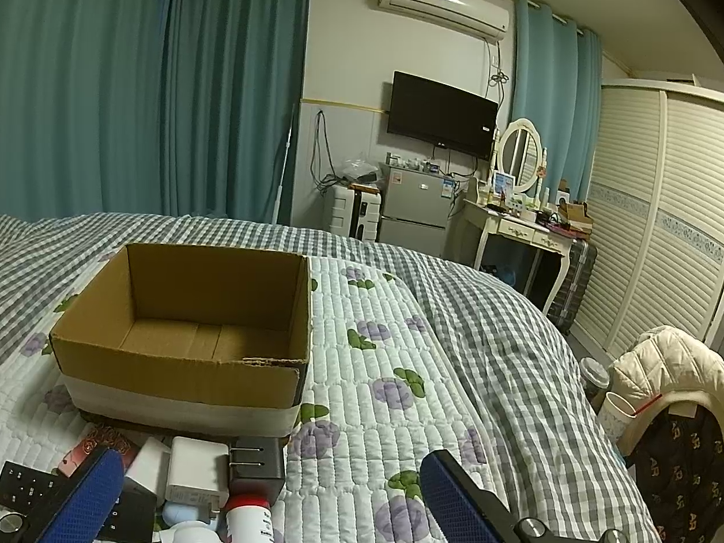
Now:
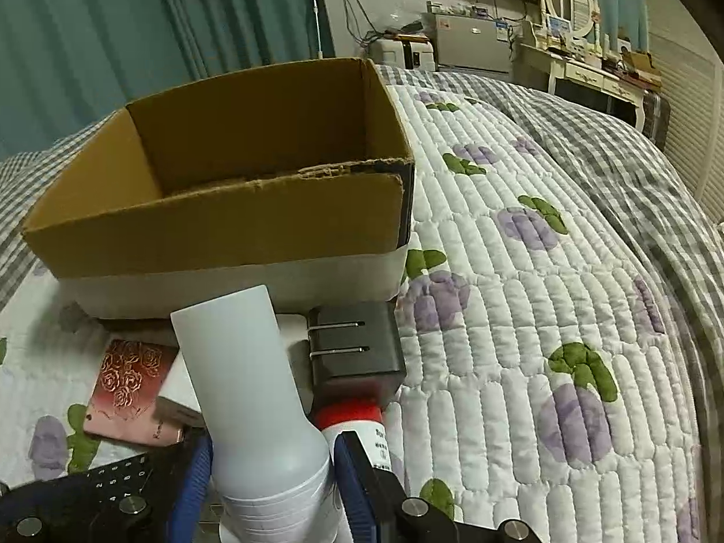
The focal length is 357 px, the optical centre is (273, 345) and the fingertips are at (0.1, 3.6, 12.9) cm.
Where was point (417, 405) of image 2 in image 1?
[295, 502]
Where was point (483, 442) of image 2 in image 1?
[337, 528]
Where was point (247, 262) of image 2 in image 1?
[198, 401]
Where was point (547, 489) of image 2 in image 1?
out of view
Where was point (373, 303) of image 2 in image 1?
[270, 438]
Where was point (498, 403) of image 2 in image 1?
[349, 505]
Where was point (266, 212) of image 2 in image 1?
[216, 377]
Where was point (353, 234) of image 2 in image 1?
[265, 398]
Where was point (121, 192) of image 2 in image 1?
[110, 317]
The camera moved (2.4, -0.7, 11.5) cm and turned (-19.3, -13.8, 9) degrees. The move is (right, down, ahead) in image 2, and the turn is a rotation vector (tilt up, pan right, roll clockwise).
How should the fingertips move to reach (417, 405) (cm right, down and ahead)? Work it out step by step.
Same point in image 1: (295, 502)
Lens distortion: too large to triangulate
Depth ≈ 17.8 cm
Right of the camera ≈ 7.7 cm
Down from the camera ≈ 3.2 cm
Offset = (right, down, depth) - fingertips = (7.7, 3.2, 17.8) - (0.1, 3.6, 12.9) = (7.6, -0.4, 4.9) cm
Between the fingers? no
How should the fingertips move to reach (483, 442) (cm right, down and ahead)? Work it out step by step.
Same point in image 1: (337, 528)
Lens distortion: too large to triangulate
Depth ≈ 15.4 cm
Right of the camera ≈ 10.8 cm
Down from the camera ≈ 5.0 cm
Offset = (right, down, depth) - fingertips = (10.8, 5.0, 15.4) - (0.1, 3.6, 12.9) = (10.7, 1.4, 2.5) cm
Between the fingers? no
